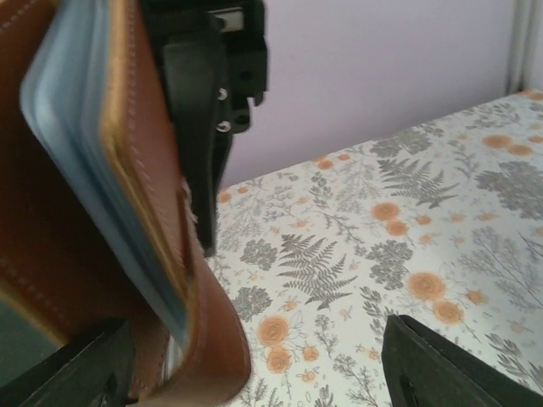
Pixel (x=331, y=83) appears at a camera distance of 68.7cm.
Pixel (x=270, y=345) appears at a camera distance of 44.4cm.
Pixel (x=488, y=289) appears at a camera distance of 42.7cm.
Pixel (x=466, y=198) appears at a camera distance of 54.4cm.
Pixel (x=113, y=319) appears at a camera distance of 8.9cm.
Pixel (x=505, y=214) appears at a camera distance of 50.4cm.
